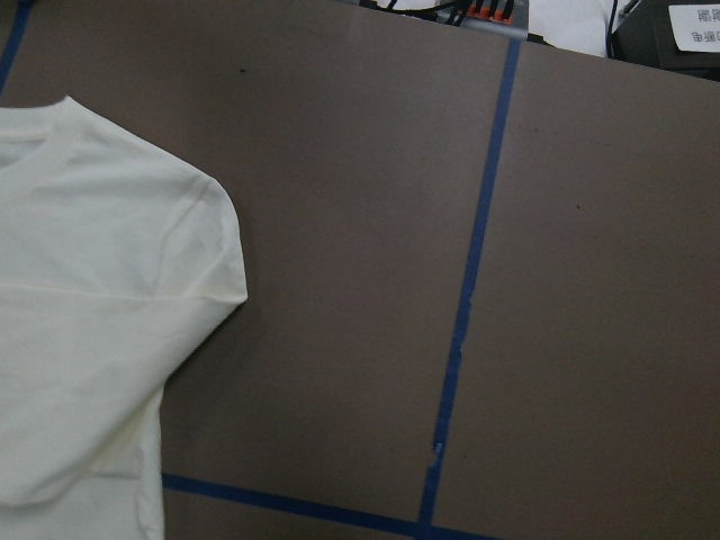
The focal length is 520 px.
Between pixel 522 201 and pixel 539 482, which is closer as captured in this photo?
pixel 539 482

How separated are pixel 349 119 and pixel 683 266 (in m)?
0.293

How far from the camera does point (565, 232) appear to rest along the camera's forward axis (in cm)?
41.6

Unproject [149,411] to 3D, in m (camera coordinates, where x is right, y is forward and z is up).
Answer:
(-0.154, 0.378, -0.104)

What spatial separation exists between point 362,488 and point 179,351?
0.164 m

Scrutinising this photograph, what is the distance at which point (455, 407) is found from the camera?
0.389m

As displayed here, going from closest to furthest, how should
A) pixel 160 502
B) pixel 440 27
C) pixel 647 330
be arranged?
1. pixel 160 502
2. pixel 647 330
3. pixel 440 27

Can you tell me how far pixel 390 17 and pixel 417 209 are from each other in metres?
0.168

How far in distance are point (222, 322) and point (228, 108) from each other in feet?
0.561

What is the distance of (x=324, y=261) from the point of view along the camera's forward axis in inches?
15.82

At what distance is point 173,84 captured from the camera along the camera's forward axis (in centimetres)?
41.8

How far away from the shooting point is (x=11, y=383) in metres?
0.374

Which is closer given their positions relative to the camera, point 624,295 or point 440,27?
point 624,295

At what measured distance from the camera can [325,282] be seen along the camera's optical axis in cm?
39.9

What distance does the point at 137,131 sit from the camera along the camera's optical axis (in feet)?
1.348

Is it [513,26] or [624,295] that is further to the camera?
[513,26]

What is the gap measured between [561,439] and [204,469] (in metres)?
0.264

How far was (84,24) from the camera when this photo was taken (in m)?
0.423

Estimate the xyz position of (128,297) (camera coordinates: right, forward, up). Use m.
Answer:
(-0.174, 0.390, -0.022)

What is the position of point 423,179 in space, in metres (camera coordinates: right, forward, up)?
(0.050, 0.417, 0.071)

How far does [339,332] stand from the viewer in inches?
15.49

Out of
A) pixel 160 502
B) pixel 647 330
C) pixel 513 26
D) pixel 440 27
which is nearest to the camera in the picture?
pixel 160 502

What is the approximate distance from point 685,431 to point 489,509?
16.3 cm
